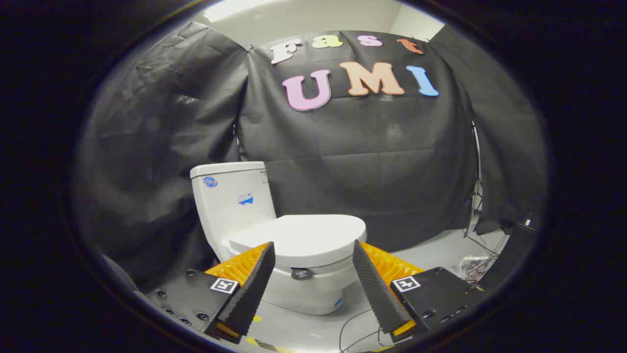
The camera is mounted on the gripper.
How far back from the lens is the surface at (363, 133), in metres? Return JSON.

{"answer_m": 0.714}

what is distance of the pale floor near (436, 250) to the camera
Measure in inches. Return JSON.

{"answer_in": 24.5}

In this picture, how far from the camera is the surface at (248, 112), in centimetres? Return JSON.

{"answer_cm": 82.1}

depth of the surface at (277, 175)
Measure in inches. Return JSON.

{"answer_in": 32.1}

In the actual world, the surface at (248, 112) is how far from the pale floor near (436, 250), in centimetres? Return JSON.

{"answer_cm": 142.6}

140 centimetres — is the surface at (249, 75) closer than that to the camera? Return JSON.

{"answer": true}

